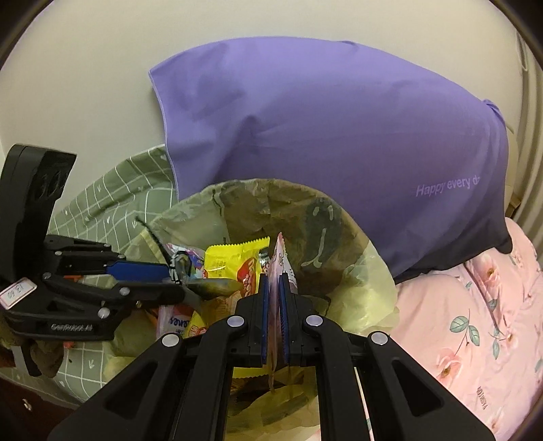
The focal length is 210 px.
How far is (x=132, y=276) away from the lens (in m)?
0.147

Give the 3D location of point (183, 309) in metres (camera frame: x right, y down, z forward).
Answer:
(-0.073, 0.067, 0.154)

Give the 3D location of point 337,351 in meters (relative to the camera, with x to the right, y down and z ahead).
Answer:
(0.023, 0.043, 0.061)

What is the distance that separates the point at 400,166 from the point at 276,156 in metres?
0.233

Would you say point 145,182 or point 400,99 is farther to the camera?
point 145,182

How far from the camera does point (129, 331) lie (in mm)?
137

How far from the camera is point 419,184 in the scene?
35.0 cm

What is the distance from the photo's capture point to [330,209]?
15.2cm

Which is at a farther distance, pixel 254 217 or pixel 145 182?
pixel 145 182

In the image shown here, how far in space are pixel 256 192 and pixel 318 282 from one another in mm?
104

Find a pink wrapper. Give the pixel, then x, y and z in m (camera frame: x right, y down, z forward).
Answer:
[282,257], at (0.007, 0.019, 0.132)

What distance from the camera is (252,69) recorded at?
23.3cm

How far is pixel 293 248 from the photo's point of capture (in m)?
0.184

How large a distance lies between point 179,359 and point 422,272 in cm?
59.5

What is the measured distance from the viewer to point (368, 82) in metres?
0.246

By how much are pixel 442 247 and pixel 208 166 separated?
59.4cm

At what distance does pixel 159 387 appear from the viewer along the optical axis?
1.67 inches

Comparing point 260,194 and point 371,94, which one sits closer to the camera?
point 260,194
